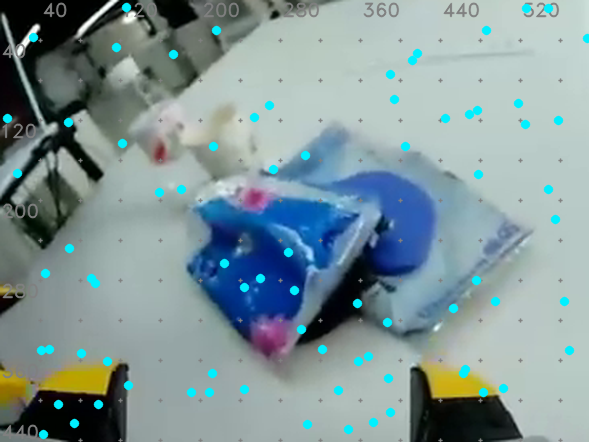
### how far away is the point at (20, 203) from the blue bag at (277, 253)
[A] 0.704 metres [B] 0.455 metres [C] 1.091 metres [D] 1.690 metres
D

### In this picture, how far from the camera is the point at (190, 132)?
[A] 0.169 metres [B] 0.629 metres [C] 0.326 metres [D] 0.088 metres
C

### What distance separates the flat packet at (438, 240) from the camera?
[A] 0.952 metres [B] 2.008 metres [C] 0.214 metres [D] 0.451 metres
C

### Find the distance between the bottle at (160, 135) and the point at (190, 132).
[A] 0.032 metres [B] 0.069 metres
A

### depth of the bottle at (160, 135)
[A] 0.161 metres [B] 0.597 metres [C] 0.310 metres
C

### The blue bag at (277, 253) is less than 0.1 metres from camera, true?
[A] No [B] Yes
A

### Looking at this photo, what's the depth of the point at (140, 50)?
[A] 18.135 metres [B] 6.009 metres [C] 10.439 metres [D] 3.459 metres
D

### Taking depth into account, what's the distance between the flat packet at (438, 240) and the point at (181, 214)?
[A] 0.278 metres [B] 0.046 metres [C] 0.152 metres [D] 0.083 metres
A

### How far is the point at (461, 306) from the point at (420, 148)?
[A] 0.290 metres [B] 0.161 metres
B

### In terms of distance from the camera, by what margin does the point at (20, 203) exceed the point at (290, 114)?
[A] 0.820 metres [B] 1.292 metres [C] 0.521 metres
A

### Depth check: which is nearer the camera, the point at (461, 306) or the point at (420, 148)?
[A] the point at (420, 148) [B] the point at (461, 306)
B

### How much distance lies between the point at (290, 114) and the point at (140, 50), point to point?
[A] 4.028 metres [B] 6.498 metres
A

